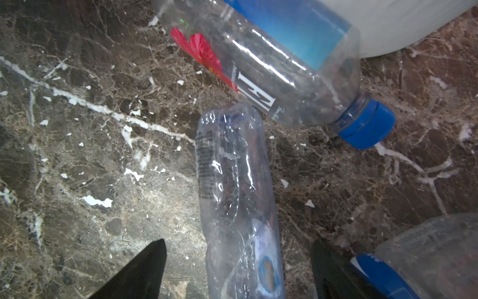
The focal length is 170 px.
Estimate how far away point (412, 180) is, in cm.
14.7
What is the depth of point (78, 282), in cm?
16.3
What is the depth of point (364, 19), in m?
0.108
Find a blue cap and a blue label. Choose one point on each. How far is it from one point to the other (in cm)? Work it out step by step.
Blue cap: at (372, 126), depth ≈ 10.7 cm
Blue label: at (299, 23), depth ≈ 9.7 cm
Offset in the image plane ≈ 7.4 cm
Depth offset = 10.7 − 9.7 = 1.0 cm
Distance = √(offset in the image plane² + depth offset²) = √(7.4² + 1.0²) = 7.5 cm
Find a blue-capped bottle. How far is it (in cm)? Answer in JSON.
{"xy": [281, 49], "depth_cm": 9.7}
